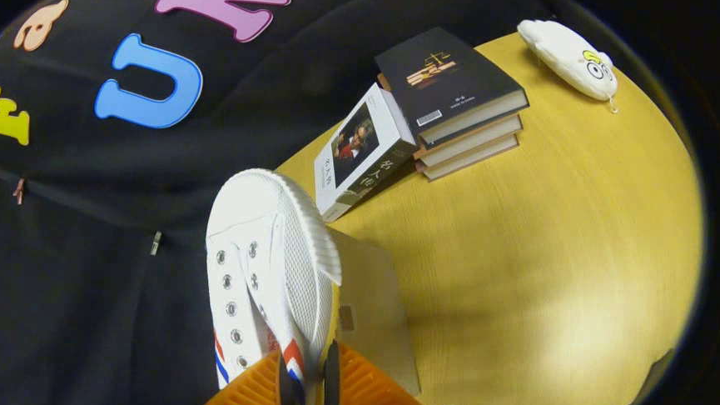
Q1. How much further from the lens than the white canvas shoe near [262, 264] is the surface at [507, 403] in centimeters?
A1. About 9.5 cm.

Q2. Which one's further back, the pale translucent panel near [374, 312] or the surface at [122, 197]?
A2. The surface at [122, 197].

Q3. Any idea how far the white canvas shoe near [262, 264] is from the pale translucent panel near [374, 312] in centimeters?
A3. About 23.4 cm.

